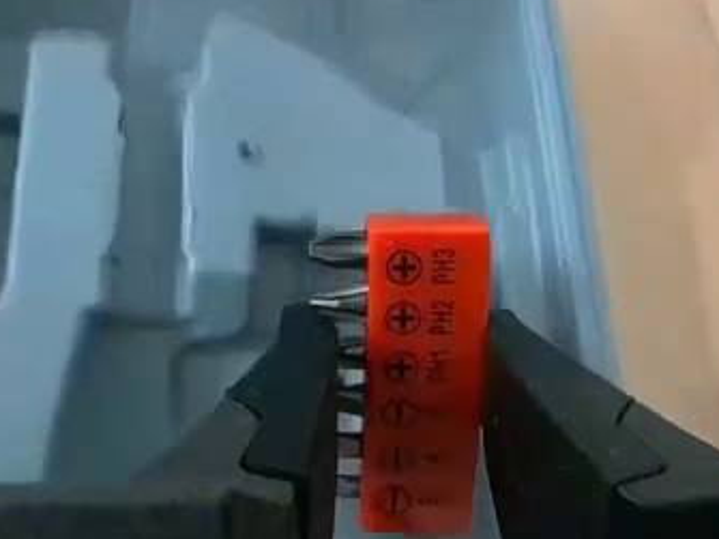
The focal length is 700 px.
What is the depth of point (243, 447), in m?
0.07
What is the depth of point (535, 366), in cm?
8.5
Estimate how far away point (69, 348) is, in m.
0.10
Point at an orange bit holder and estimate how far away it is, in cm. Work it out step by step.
Position in the image: (419, 372)
Opposite edges: (422, 535), (430, 213)
Apparent span = sqrt((430 - 422)^2 + (535 - 213)^2) = 322 px
Physical span: about 4.7 cm
Distance from the camera = focal length * physical span / apparent span = 700 * 4.7 / 322 = 10.2 cm
